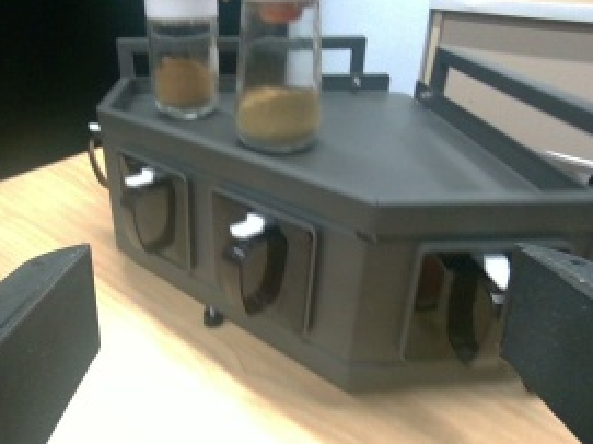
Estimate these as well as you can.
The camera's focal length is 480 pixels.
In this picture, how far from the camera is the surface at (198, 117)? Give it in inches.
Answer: 16
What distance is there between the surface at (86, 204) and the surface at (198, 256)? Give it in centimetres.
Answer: 27
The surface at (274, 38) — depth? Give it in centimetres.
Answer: 32
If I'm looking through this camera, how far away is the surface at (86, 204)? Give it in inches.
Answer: 22
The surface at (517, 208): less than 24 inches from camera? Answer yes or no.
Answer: yes
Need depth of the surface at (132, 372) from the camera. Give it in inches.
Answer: 13
